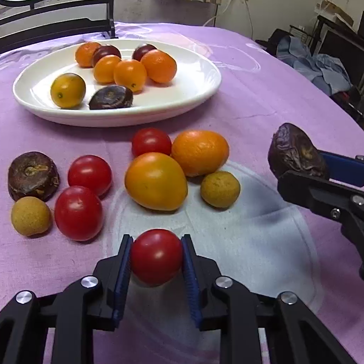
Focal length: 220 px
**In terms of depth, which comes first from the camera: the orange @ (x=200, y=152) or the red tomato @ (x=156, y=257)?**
The red tomato

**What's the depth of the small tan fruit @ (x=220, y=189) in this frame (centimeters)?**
14.1 cm

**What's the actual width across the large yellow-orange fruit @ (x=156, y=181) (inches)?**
1.6 in

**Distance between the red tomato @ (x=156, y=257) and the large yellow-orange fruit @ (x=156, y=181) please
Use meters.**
0.047 m

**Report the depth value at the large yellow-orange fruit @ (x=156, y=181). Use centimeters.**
12.9 cm

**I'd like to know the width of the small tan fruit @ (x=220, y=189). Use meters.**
0.028 m

